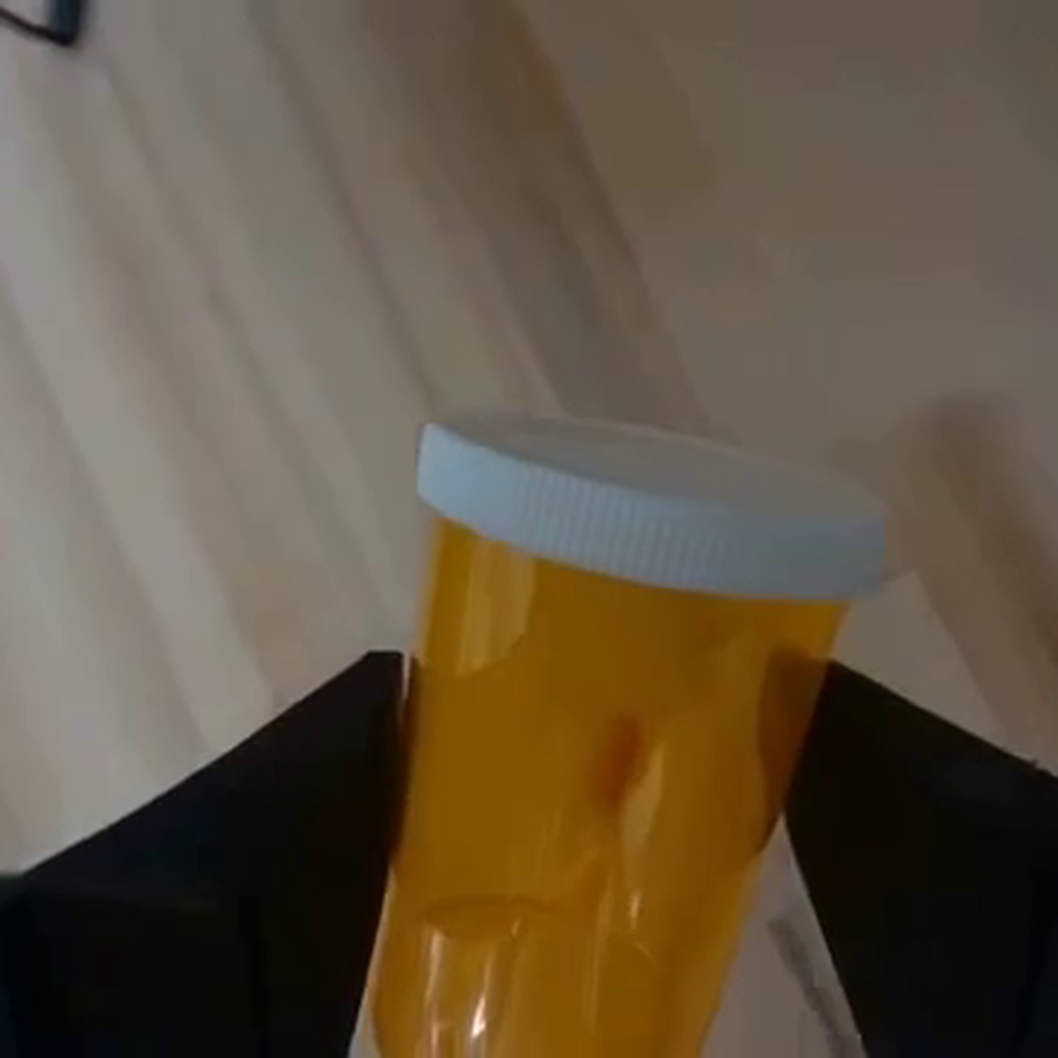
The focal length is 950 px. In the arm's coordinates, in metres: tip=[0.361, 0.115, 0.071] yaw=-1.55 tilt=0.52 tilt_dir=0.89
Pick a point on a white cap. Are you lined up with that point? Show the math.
White cap: at (642, 504)
Going straight down, the gripper lands at: (603, 703)
Gap right in the image ≈ 0.013 m
Gap up in the image ≈ 0.023 m
Image right, in the arm's axes = (cos(yaw), sin(yaw)) = (cos(-1.55), sin(-1.55)) = (0.021, -1.000)
Image up, in the arm's axes = (-sin(yaw), cos(yaw)) = (1.000, 0.021)
Move = gap right × image right + gap up × image up = 0.013 × (0.021, -1.000) + 0.023 × (1.000, 0.021) = (0.023, -0.013) m
Goal = tip + move = (0.361, 0.115) + (0.023, -0.013) = (0.384, 0.102) m
Distance to move = √(0.023² + (-0.013)²) = 0.026 m
Lined up (within 0.02 m)? 0.026 ≥ 0.02, so no
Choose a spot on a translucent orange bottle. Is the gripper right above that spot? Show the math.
Translucent orange bottle: at (656, 559)
Going straight down, the gripper lands at: (603, 703)
Gap right in the image ≈ 0.014 m
Gap up in the image ≈ 0.018 m
Image right, in the arm's axes = (cos(yaw), sin(yaw)) = (cos(-1.55), sin(-1.55)) = (0.021, -1.000)
Image up, in the arm's axes = (-sin(yaw), cos(yaw)) = (1.000, 0.021)
Move = gap right × image right + gap up × image up = 0.014 × (0.021, -1.000) + 0.018 × (1.000, 0.021) = (0.018, -0.014) m
Goal = tip + move = (0.361, 0.115) + (0.018, -0.014) = (0.379, 0.101) m
Distance to move = √(0.018² + (-0.014)²) = 0.023 m
Lined up (within 0.02 m)? 0.023 ≥ 0.02, so no
